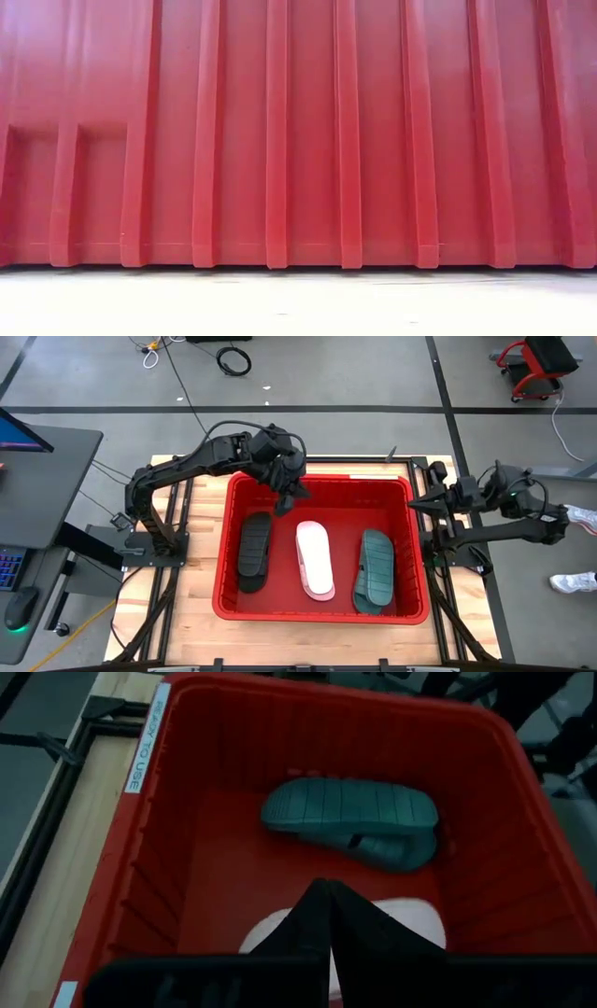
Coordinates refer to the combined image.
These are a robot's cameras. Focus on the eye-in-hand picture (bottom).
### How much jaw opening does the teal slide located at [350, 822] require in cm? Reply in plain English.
Side to side, the width of the teal slide located at [350, 822] is about 11.2 cm.

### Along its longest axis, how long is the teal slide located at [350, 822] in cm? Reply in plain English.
In the real world, the longest dimension of the teal slide located at [350, 822] is about 25.1 cm.

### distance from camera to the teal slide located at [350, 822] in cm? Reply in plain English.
The estimated depth of the teal slide located at [350, 822] from the camera is 42.0 cm.

